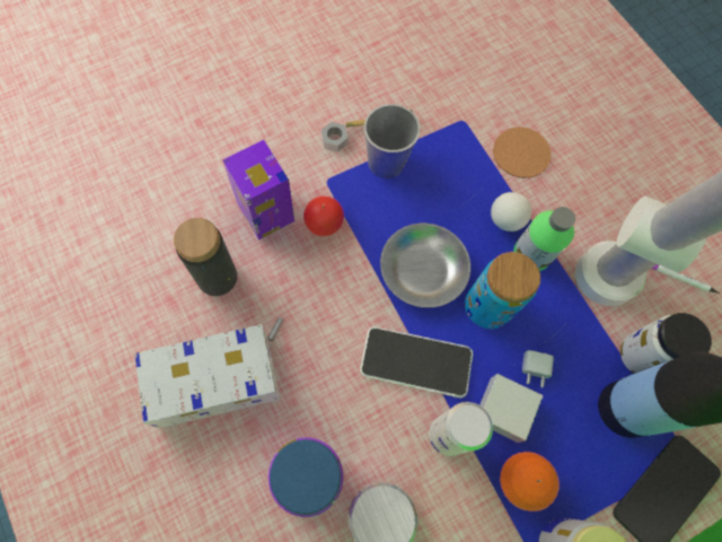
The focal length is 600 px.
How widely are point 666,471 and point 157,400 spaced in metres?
0.658

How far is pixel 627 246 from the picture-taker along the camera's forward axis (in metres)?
0.739

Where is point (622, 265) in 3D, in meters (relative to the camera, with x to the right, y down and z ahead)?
(0.340, -0.007, 0.801)

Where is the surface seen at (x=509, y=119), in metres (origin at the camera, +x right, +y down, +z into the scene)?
(0.239, -0.245, 0.982)

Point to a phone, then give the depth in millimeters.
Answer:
[416,361], 829 millimeters

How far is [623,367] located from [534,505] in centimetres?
24.4

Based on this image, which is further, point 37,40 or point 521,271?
point 37,40

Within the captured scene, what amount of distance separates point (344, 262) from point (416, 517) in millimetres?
359

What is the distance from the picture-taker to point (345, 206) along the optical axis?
0.914 m

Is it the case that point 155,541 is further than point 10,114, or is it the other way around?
point 10,114

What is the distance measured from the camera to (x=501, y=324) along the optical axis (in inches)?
32.93

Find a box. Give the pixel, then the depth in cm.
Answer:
(205,377), 74.8 cm

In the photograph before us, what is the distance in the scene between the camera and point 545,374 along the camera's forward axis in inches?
32.27

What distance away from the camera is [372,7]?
105.0cm

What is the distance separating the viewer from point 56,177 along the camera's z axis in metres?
0.911

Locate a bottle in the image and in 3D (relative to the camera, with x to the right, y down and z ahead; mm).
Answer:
(547,236), at (245, -45, 801)

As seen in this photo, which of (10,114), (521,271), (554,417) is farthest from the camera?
(10,114)

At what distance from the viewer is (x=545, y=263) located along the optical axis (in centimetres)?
86.2

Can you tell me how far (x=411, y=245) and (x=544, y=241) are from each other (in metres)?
0.188

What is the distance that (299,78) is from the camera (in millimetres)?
993
